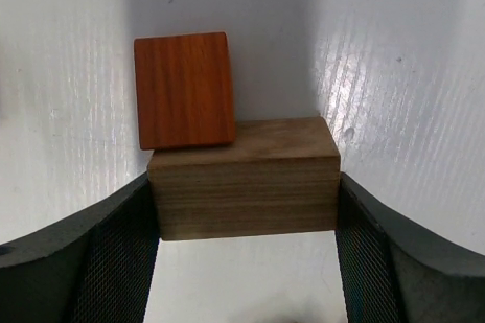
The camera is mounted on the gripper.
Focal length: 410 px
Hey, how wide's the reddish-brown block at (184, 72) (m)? 0.030 m
